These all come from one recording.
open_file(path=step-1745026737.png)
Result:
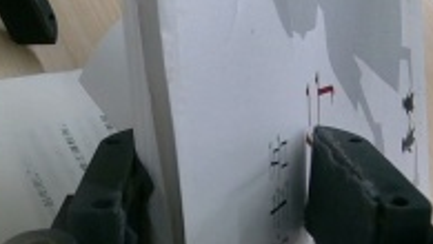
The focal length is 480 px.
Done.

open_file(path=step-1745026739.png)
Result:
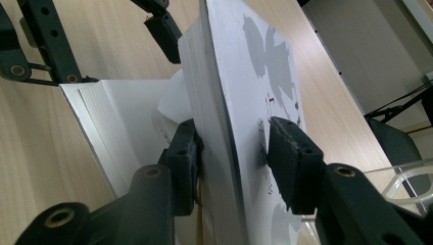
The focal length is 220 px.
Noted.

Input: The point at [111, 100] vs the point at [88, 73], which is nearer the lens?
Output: the point at [111, 100]
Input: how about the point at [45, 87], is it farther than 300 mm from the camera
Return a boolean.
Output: false
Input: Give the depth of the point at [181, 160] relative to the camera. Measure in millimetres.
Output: 73 mm
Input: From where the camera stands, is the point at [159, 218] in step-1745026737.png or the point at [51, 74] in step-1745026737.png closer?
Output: the point at [159, 218] in step-1745026737.png
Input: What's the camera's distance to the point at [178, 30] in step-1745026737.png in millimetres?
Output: 77 mm
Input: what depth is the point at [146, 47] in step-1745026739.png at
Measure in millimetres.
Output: 256 mm
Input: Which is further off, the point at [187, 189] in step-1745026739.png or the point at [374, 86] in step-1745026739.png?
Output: the point at [374, 86] in step-1745026739.png
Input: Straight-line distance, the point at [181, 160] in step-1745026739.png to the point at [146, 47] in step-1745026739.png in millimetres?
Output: 219 mm
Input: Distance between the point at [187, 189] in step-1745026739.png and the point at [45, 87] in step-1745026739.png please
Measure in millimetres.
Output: 184 mm
